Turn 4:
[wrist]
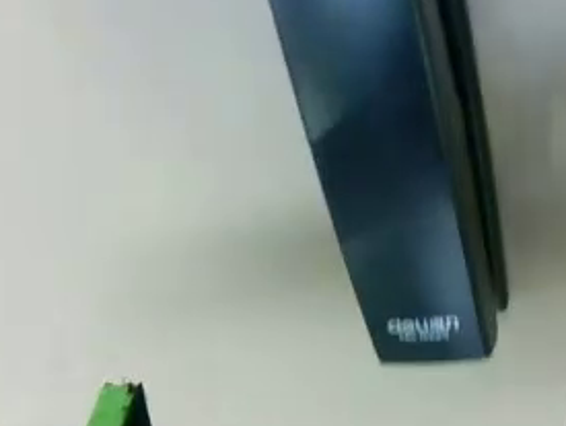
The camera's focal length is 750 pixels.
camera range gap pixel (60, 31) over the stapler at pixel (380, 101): 0.070 meters.
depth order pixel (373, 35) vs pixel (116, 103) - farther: Pixel (116, 103).
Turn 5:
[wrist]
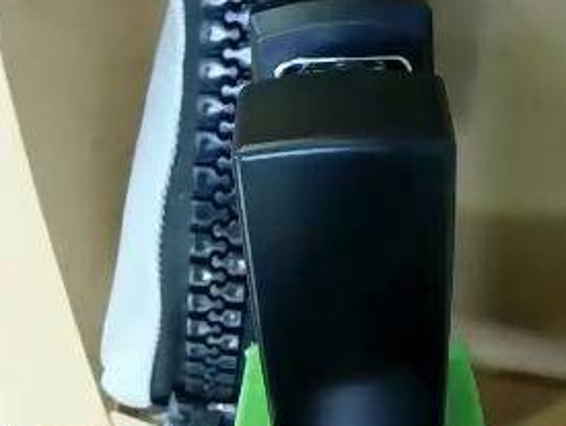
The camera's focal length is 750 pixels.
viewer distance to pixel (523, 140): 0.232 meters.
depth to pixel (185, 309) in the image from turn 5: 0.185 meters.
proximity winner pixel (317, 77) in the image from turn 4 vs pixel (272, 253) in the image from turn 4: Pixel (317, 77) in the image from turn 4.
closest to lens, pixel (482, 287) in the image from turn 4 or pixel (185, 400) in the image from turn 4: Pixel (482, 287) in the image from turn 4.
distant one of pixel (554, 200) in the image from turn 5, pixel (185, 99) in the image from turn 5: Pixel (554, 200) in the image from turn 5.
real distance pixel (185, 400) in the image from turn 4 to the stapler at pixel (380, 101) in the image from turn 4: 0.146 meters.
